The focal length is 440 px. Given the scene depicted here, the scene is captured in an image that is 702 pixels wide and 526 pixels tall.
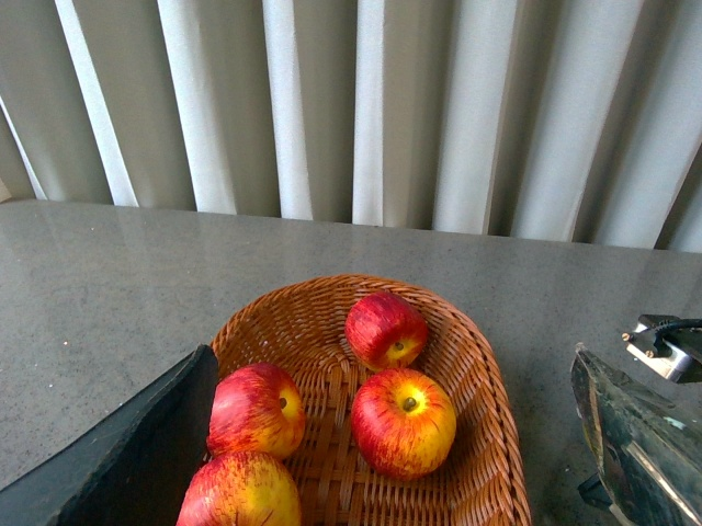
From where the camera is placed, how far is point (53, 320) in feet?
1.626

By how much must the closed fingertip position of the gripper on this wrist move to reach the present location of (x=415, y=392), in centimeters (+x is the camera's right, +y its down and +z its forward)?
(4.0, 7.1, 22.5)

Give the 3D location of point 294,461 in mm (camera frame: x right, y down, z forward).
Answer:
(-41, 143, 323)

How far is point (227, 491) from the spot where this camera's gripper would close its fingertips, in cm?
17.2

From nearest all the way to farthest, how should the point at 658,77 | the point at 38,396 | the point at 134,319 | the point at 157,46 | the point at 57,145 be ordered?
the point at 38,396, the point at 134,319, the point at 658,77, the point at 157,46, the point at 57,145

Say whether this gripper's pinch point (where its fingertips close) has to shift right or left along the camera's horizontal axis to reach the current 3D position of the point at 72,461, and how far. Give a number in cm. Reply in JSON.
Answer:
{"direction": "left", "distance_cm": 5.0}

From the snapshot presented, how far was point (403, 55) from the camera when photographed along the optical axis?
0.556 meters

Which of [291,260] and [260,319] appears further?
[291,260]

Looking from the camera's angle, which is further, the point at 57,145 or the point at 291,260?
the point at 57,145

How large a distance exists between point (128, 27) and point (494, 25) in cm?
48.7

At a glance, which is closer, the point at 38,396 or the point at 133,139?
the point at 38,396

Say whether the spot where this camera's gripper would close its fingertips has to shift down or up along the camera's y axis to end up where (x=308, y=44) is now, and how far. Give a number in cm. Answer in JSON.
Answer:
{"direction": "up", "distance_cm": 31.0}

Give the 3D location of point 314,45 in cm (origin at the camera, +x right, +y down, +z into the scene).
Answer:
(-4.7, -29.0, 56.4)

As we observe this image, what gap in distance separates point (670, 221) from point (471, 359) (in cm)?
50.3

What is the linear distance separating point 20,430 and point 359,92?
0.522 meters

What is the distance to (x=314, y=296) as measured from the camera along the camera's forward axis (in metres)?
0.437

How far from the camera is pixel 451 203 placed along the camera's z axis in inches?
26.47

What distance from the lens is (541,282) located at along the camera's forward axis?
0.570 m

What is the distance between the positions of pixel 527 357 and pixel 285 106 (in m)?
0.445

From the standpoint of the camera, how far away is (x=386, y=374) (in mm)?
343

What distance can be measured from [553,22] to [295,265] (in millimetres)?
451

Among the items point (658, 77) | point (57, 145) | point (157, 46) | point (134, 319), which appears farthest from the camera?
point (57, 145)

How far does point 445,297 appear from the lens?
0.537m

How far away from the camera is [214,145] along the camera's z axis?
2.132 feet

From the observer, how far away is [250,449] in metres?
0.275

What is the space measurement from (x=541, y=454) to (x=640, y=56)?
0.507 metres

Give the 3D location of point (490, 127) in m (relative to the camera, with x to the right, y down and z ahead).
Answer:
(0.191, -0.192, 0.592)
